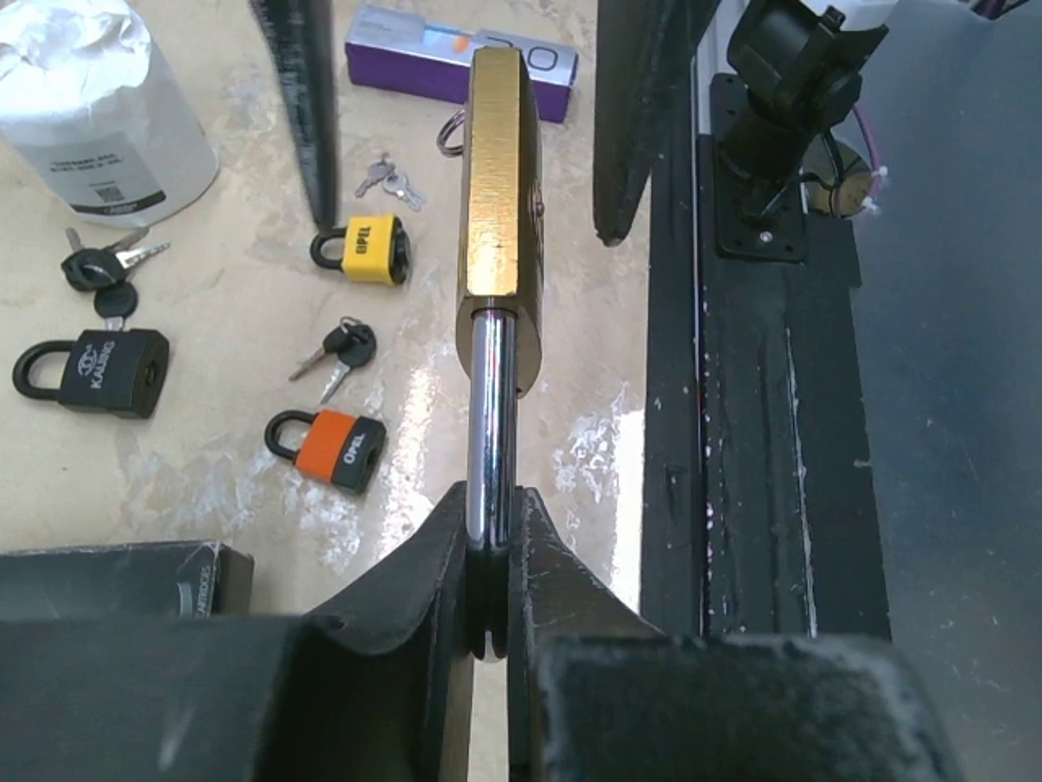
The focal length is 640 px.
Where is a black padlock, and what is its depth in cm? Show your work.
Pixel: (114, 373)
Edge pixels: (13, 373), (165, 373)
Apparent span = 165 - 13 = 152 px
True span ~ 9.2 cm
Depth = focal length * true span / apparent span = 640 * 9.2 / 152 = 38.7 cm
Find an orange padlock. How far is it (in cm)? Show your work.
Pixel: (342, 448)
Edge pixels: (269, 422), (378, 460)
Apparent span = sqrt((378 - 269)**2 + (460 - 422)**2) = 115 px
True span ~ 7.5 cm
Depth = focal length * true span / apparent span = 640 * 7.5 / 115 = 41.7 cm
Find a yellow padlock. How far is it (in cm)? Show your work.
Pixel: (378, 253)
Edge pixels: (311, 250), (409, 250)
Apparent span = 409 - 311 = 98 px
True span ~ 7.3 cm
Depth = focal length * true span / apparent span = 640 * 7.3 / 98 = 47.7 cm
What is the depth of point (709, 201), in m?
0.511
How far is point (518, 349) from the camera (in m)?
0.124
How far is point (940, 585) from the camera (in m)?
0.391
